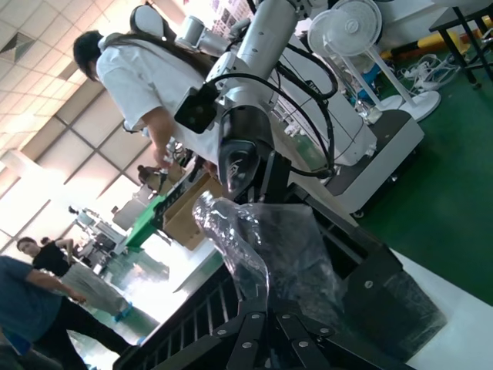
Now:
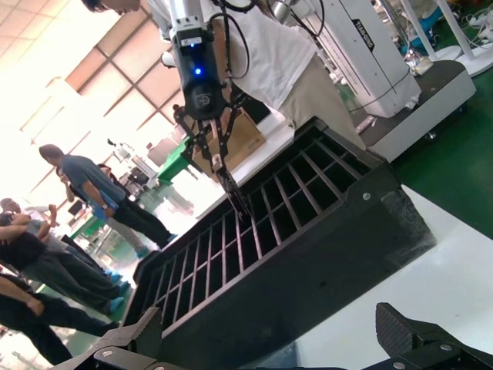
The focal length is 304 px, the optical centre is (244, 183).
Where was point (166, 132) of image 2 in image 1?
[132, 193]
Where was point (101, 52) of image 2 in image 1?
[60, 121]
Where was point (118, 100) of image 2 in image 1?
[79, 166]
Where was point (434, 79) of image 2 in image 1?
[386, 126]
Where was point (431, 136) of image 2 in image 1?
[393, 179]
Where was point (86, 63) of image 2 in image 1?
[44, 132]
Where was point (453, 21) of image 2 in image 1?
[391, 74]
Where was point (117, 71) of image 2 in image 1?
[77, 137]
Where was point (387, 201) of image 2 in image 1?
[390, 286]
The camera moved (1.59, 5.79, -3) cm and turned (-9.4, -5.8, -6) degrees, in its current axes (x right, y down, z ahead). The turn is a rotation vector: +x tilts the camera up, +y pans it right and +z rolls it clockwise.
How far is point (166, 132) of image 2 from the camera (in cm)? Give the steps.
Same point in image 1: (132, 193)
Lens distortion: small
Without the rotation = (132, 193) rotated by (9.4, 5.8, 6) degrees = (167, 133)
Parallax in x = 167 − 166 = 1 px, too small to triangulate
Estimated depth ≈ 656.6 cm
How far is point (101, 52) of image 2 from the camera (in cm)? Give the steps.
Same point in image 1: (60, 121)
Lens distortion: small
Without the rotation = (60, 121) rotated by (9.4, 5.8, 6) degrees = (101, 54)
Parallax in y = 54 − 52 = 2 px, too small to triangulate
Estimated depth ≈ 599.1 cm
